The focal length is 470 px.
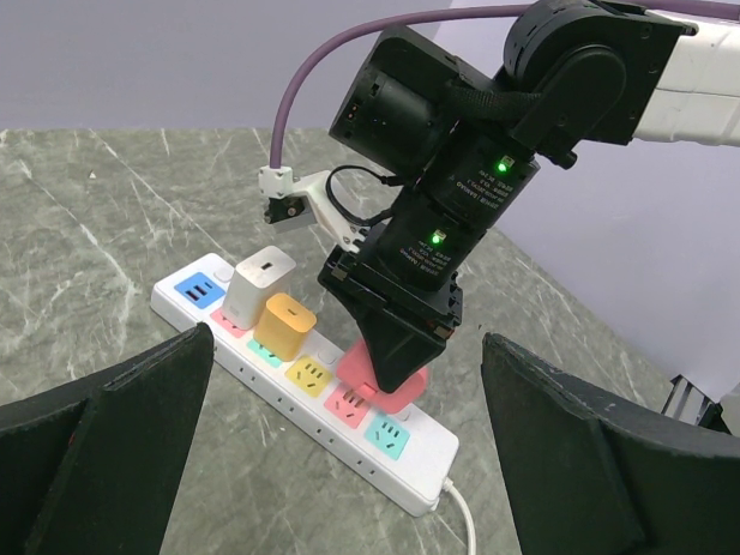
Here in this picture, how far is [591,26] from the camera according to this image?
8.38 inches

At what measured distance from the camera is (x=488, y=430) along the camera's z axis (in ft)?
1.609

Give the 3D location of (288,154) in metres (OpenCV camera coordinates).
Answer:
(-0.127, -0.193, 0.734)

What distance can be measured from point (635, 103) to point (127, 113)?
0.583m

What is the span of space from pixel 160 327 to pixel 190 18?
393 mm

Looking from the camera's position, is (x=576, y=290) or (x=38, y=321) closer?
(x=38, y=321)

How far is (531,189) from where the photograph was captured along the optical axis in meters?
0.836

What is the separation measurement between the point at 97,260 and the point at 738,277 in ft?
2.689

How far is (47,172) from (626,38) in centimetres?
53.4

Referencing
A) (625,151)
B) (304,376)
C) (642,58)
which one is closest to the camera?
(642,58)

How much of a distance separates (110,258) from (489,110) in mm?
375

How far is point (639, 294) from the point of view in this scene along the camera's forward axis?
2.493 feet

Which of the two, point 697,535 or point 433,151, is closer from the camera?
point 697,535

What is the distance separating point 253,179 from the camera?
64.1 cm

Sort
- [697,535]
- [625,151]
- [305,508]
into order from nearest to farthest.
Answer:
1. [697,535]
2. [305,508]
3. [625,151]

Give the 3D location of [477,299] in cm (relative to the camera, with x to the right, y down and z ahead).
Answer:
(15.2, 3.1, 66.4)

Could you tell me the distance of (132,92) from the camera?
1.904ft

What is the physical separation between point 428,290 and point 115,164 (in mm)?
427

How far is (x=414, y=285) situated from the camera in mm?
312

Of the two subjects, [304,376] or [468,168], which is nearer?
[468,168]

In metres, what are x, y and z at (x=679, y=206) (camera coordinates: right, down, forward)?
(0.460, -0.105, 0.698)

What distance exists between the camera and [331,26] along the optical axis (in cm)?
71.8

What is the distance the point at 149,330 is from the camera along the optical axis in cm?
40.6
